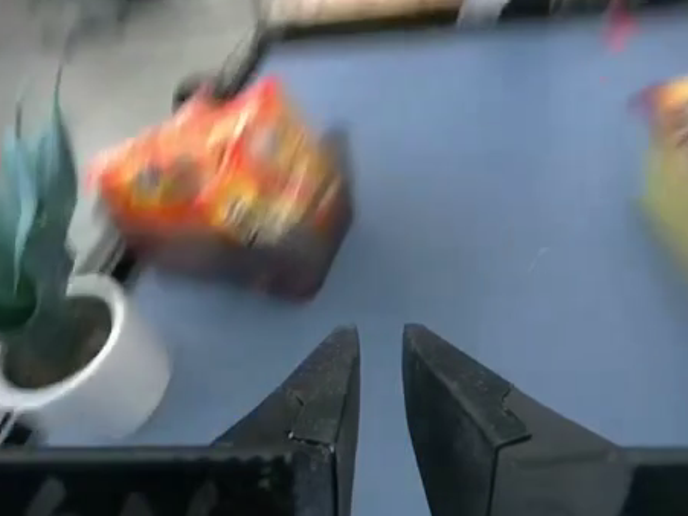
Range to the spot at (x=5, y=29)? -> 376.6 cm
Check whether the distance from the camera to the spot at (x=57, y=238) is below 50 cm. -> yes
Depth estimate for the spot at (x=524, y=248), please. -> 38.6 cm
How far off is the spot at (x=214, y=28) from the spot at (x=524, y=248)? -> 312.8 cm
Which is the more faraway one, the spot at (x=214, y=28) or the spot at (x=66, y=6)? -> the spot at (x=66, y=6)
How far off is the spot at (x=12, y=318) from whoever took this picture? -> 27.2 cm
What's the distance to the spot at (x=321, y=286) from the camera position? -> 40.3 cm
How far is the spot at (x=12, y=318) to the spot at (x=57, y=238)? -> 5.5 cm
